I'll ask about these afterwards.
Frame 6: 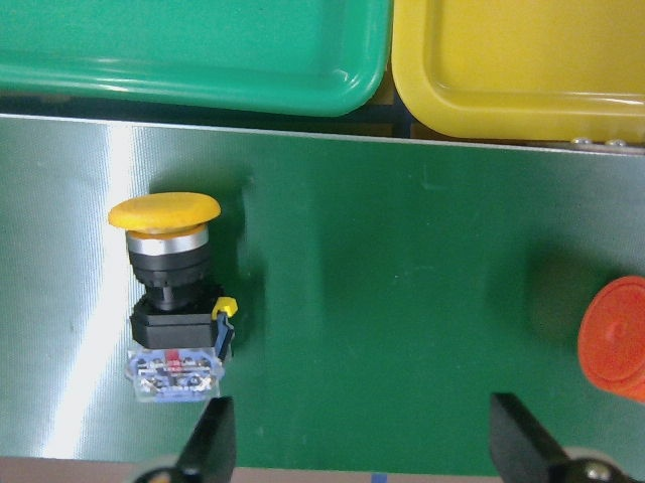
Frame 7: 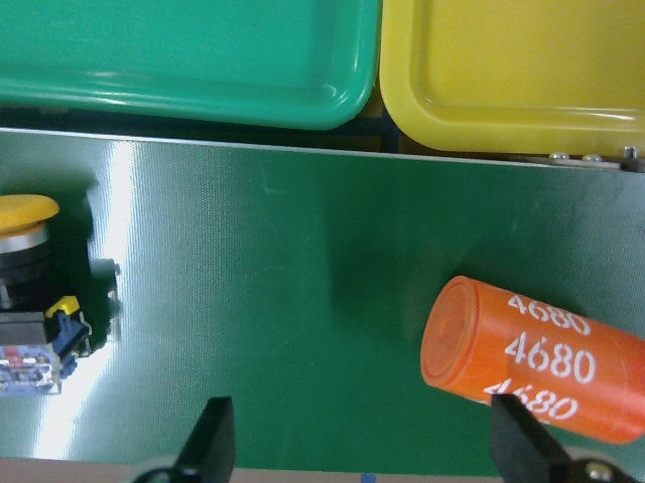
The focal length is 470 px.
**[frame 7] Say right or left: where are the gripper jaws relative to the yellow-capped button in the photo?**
right

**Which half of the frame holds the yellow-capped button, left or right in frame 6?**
left

